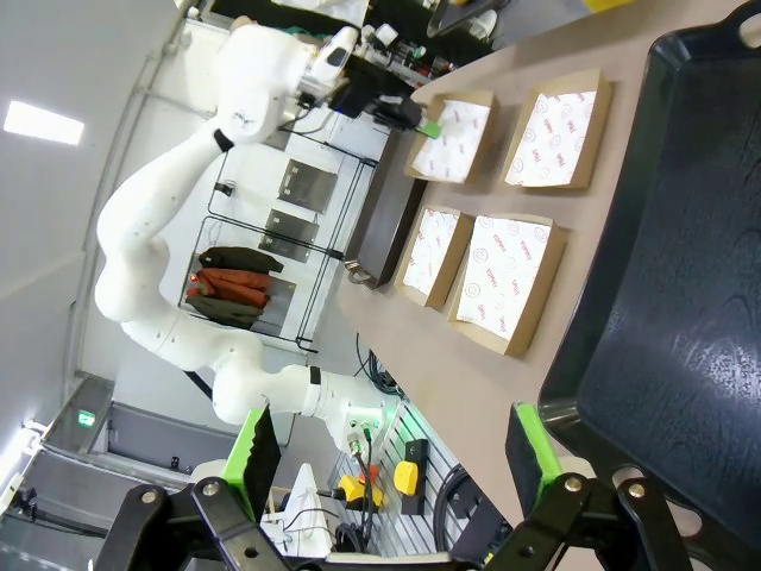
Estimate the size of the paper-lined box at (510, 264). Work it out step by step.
True span ≈ 15.4 cm
Edges: (487, 347), (525, 215)
Span in pixels = sqrt((525 - 487)^2 + (347 - 215)^2) = 137 px
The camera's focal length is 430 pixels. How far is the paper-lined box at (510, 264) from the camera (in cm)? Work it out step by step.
Depth = focal length * true span / span in pixels = 430 * 15.4 / 137 = 48.3 cm
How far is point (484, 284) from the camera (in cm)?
50.5
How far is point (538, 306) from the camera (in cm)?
41.9
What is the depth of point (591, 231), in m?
0.39
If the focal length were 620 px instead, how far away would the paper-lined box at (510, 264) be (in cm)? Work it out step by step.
Depth = focal length * true span / span in pixels = 620 * 15.4 / 137 = 69.7 cm
